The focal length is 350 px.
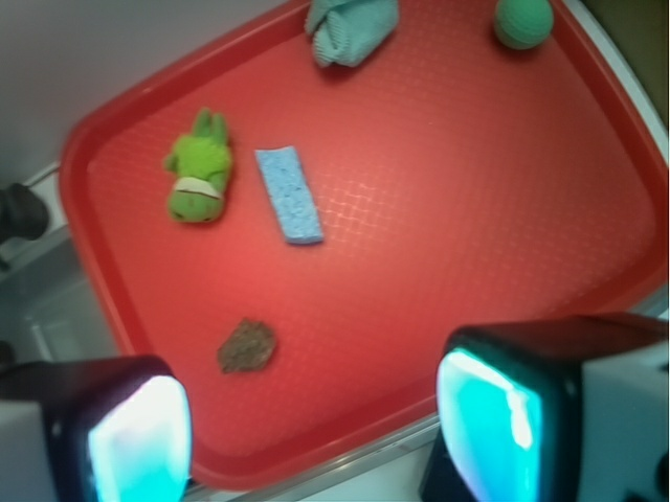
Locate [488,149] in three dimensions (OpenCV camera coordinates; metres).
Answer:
(0.119, -0.075, 0.236)

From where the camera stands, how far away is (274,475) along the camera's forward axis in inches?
8.54

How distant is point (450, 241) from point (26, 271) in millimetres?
328

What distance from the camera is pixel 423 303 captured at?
23.0 centimetres

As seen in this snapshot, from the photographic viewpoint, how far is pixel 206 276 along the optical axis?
0.24 m

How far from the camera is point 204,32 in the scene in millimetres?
238

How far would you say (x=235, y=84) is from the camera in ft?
0.83

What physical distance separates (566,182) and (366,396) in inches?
7.97

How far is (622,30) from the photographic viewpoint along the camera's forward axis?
9.16 inches

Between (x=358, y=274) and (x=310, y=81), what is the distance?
0.475ft

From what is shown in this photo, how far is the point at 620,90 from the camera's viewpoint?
8.73 inches

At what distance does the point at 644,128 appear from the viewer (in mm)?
217

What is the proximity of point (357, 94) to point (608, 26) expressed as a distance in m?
0.21

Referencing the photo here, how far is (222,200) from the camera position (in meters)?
0.24

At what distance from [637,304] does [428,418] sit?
0.16 meters

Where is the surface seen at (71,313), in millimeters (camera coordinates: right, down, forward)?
(-191, 44, 256)

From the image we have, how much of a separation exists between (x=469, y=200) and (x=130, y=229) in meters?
0.24

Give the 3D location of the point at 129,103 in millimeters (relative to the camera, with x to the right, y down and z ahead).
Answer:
(-141, -115, 249)
